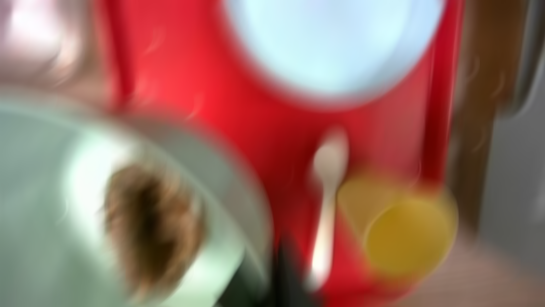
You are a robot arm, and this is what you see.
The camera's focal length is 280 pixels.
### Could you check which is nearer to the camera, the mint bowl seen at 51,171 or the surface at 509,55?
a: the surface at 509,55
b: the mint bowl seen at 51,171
b

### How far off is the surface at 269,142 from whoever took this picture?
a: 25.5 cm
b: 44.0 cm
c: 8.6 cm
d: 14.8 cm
a

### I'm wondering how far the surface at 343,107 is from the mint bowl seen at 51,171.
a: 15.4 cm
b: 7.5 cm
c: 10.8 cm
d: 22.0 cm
d

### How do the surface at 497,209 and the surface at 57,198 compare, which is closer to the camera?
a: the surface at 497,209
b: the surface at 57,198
b

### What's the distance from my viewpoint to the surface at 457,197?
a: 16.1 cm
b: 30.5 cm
b

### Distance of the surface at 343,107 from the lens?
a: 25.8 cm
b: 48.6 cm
a

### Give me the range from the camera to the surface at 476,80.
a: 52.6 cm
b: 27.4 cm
b

